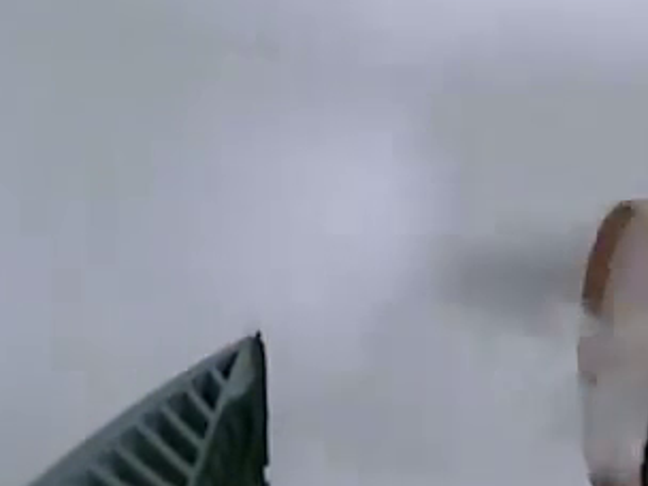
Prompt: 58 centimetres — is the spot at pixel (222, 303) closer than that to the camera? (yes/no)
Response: yes

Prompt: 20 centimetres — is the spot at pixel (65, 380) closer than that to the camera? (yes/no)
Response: no

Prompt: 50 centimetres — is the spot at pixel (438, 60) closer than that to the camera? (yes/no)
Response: yes

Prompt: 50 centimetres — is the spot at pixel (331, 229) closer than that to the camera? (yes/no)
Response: yes

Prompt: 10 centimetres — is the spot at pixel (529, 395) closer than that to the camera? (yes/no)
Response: no

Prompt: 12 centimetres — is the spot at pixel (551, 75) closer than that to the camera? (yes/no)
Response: no

